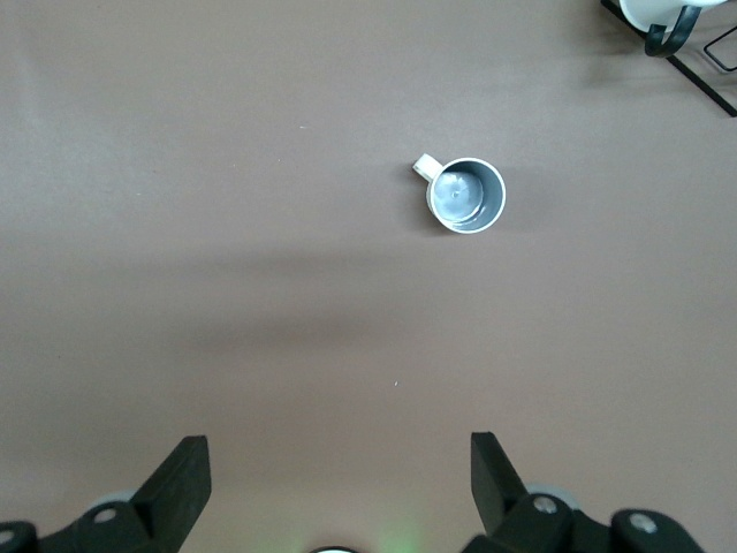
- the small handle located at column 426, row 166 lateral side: right
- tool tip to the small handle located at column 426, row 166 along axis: 41 centimetres
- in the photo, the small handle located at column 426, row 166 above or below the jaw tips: above
